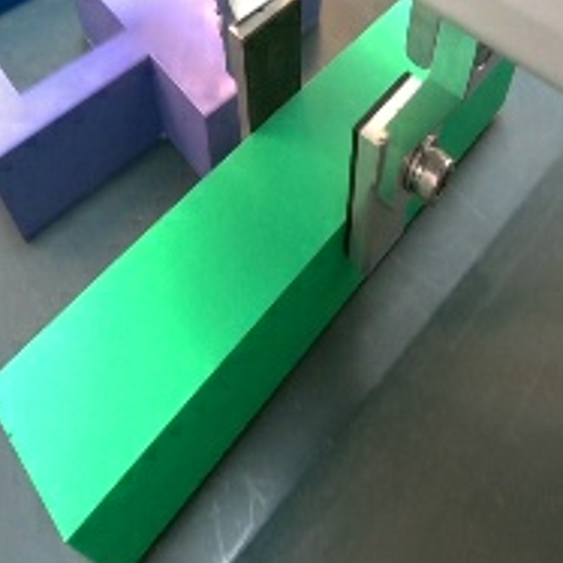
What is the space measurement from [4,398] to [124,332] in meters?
0.033

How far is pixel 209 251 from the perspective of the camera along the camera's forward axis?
0.452ft

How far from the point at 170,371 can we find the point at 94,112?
8.6 centimetres

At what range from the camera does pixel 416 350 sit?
0.464ft

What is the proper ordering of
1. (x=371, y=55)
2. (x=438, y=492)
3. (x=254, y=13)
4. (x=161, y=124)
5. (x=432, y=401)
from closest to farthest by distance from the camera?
(x=438, y=492) → (x=432, y=401) → (x=254, y=13) → (x=371, y=55) → (x=161, y=124)

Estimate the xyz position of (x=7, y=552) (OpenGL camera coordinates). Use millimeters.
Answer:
(-77, -57, -131)

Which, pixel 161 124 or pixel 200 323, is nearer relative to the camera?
pixel 200 323

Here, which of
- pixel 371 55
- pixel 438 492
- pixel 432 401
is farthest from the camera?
pixel 371 55

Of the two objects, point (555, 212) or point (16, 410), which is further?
point (555, 212)

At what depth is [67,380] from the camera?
4.90 inches

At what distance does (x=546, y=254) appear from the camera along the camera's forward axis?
138 mm

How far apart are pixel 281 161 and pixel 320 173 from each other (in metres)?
0.013

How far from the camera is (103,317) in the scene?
0.433 ft

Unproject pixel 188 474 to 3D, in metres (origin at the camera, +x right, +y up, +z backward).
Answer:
(-0.027, -0.042, -0.135)

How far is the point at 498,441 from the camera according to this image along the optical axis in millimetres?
100

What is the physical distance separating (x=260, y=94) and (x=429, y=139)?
0.201 feet

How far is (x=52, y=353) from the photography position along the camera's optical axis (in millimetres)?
128

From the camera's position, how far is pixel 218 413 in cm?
13.4

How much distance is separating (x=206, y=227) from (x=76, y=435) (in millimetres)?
55

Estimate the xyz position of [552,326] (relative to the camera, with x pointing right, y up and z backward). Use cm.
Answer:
(6.8, -0.8, -11.5)

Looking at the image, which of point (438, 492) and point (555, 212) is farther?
point (555, 212)

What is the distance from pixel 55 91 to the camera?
0.164 meters

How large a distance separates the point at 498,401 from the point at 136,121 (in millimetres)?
148
